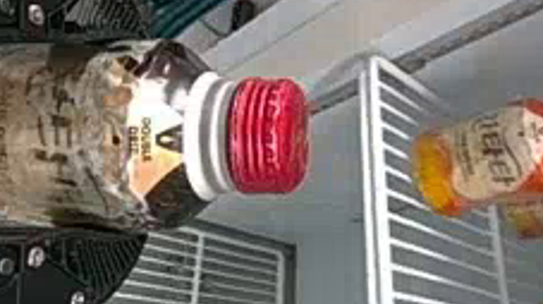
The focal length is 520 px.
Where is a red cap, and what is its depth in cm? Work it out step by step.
Location: (269, 137)
Edge pixels: (267, 77), (267, 192)
Span in pixels = 192 - 77 = 115 px
Real span ≈ 3.7 cm
Depth = focal length * real span / span in pixels = 520 * 3.7 / 115 = 16.7 cm
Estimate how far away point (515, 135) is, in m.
0.328
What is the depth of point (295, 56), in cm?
41.3
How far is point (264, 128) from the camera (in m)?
0.162
